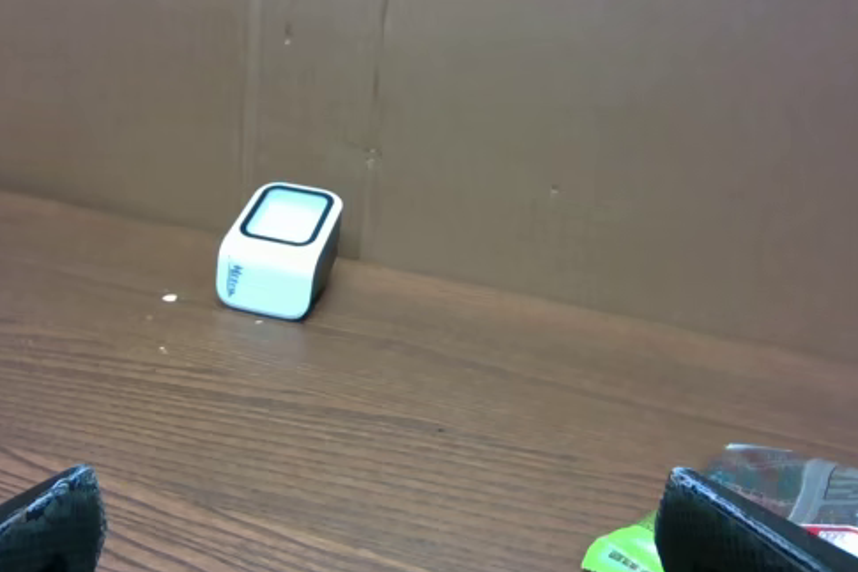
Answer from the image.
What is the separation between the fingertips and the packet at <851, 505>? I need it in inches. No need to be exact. 12 in.
